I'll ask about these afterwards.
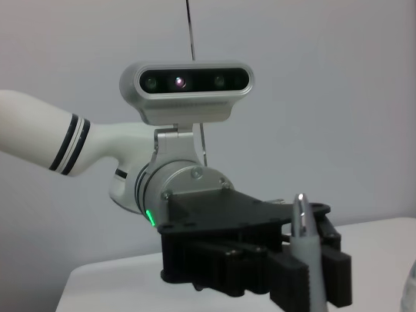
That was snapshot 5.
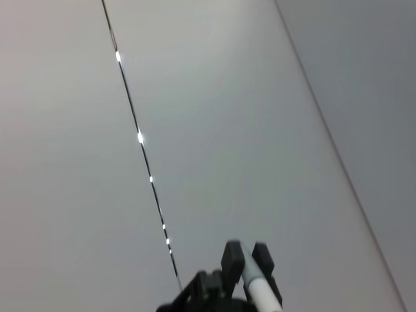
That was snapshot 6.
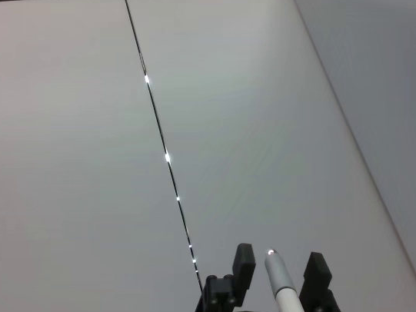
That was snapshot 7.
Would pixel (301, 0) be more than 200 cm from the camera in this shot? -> No.
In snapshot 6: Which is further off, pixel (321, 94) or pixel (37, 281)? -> pixel (321, 94)
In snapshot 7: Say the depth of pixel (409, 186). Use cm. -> 79
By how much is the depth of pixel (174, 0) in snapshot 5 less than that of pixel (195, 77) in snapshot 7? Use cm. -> 23
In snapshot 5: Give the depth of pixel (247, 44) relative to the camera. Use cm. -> 75
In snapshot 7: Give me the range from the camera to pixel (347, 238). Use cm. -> 84
